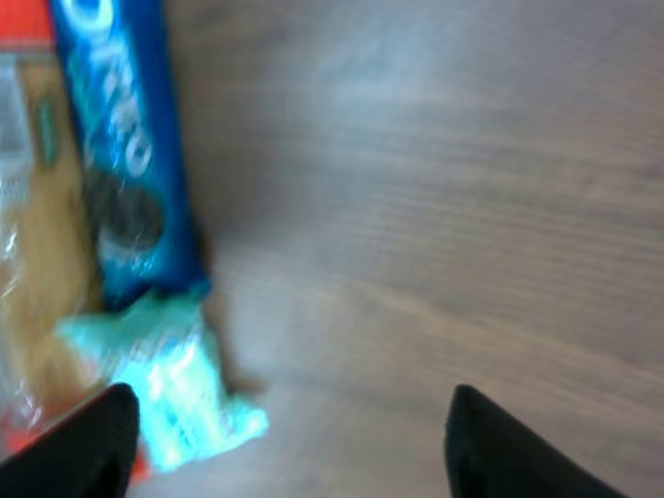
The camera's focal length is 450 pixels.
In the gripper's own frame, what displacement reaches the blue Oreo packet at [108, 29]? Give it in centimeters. left by 7.3 / up by 7.3 / forward by 13.4
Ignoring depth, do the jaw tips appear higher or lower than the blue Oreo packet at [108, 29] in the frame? lower
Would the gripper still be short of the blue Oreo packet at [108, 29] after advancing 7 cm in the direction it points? yes
